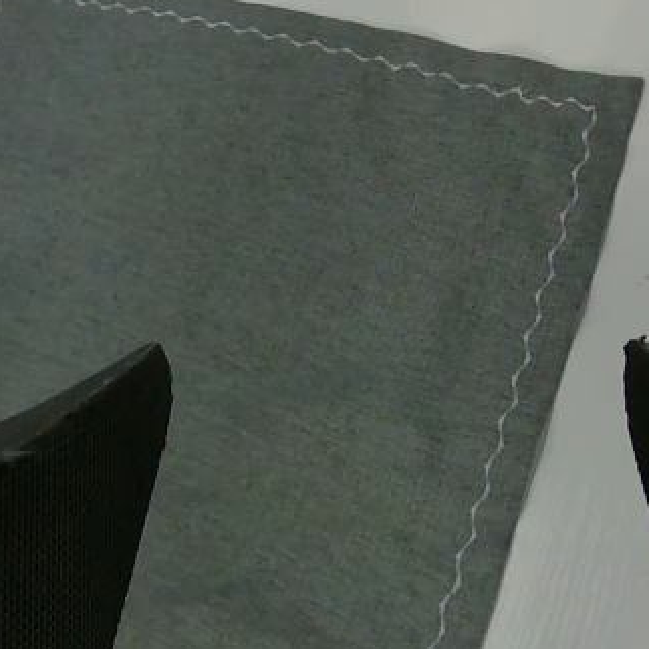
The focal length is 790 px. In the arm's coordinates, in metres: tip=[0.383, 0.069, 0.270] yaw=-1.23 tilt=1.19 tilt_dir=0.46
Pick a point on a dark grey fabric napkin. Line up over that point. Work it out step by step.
Dark grey fabric napkin: pixel (351, 216)
Where the gripper would land: (544, 438)
Gap right in the picture ≈ -0.101 m
Gap up in the picture ≈ 0.124 m
Picture right, in the arm's axes = (cos(yaw), sin(yaw)) = (cos(-1.23), sin(-1.23)) = (0.334, -0.942)
Picture up, in the arm's axes = (-sin(yaw), cos(yaw)) = (0.942, 0.334)
Move = gap right × picture right + gap up × picture up = -0.101 × (0.334, -0.942) + 0.124 × (0.942, 0.334) = (0.083, 0.137) m
New position = tip + move = (0.383, 0.069) + (0.083, 0.137) = (0.466, 0.206) m
Distance to move = √(0.083² + 0.137²) = 0.160 m
Lined up to begin with (within 0.02 m)? 0.160 ≥ 0.02, so no
